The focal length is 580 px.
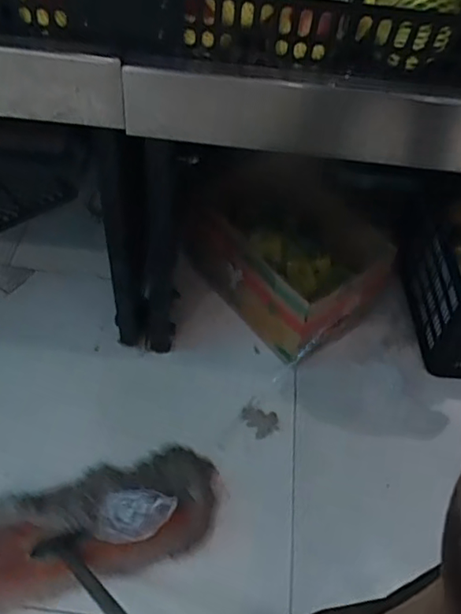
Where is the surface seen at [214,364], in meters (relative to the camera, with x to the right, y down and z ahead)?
(-0.042, 0.150, 1.532)

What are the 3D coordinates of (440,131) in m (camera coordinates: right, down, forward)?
(0.318, -0.267, 0.883)

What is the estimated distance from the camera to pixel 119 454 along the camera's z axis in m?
1.629

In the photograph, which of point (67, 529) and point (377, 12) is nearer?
point (377, 12)

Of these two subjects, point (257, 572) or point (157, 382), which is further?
point (157, 382)

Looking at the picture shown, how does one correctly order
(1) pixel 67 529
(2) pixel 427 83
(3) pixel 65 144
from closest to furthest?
(2) pixel 427 83
(3) pixel 65 144
(1) pixel 67 529

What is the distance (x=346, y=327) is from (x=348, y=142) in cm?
65.2

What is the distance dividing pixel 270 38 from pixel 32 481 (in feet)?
4.259

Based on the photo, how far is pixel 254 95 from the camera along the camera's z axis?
84.0 centimetres

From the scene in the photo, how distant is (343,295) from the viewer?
4.492 ft

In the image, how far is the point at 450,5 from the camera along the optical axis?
2.562 ft

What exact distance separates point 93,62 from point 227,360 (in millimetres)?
888

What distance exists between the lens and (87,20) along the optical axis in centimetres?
81.2

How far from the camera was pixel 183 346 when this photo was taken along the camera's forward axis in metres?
1.544

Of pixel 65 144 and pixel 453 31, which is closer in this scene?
pixel 453 31

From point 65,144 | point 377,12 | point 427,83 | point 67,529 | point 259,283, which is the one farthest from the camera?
point 259,283

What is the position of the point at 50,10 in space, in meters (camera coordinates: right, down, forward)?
(-0.260, -0.428, 0.811)

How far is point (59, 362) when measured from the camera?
1.546 metres

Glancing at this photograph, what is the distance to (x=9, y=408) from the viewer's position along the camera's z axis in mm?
1551

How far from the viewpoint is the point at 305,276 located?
5.346 feet

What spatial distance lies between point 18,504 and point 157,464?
1.000 ft

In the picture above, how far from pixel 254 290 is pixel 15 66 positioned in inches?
31.25

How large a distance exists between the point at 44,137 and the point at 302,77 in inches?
17.52
